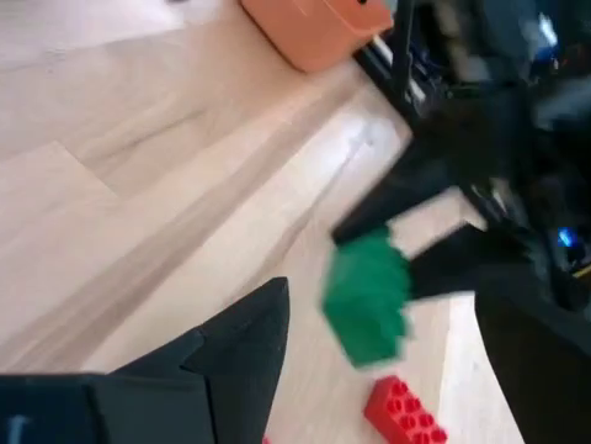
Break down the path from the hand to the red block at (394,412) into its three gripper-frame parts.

2.4 cm right, 15.9 cm down and 11.3 cm forward

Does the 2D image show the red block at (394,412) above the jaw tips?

no

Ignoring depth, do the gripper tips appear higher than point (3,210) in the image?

no

